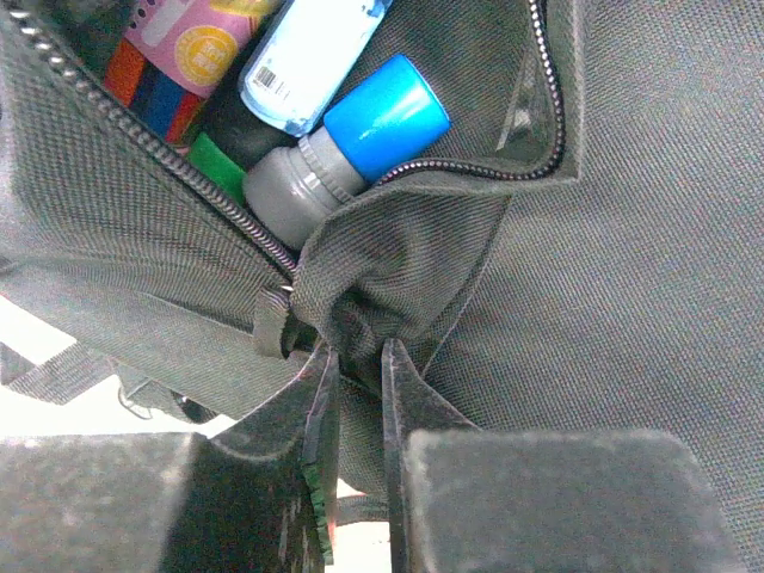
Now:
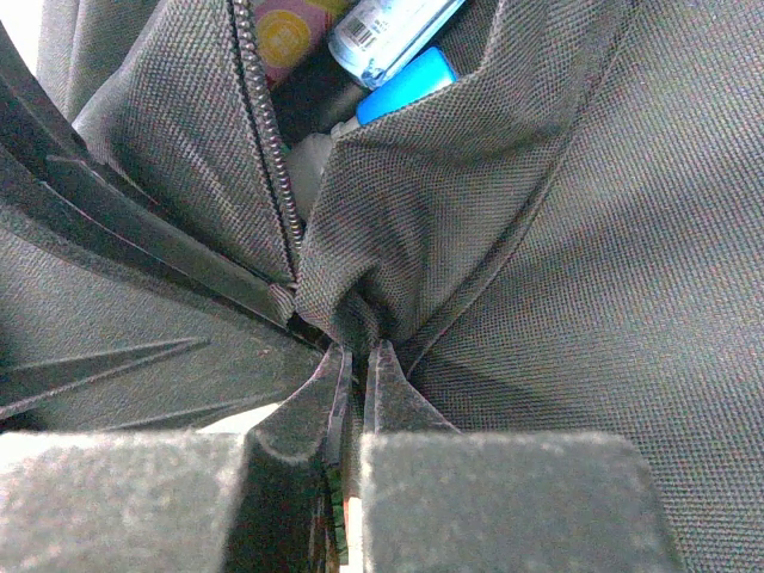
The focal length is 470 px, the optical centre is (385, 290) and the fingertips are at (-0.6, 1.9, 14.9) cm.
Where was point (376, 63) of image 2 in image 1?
[299, 114]
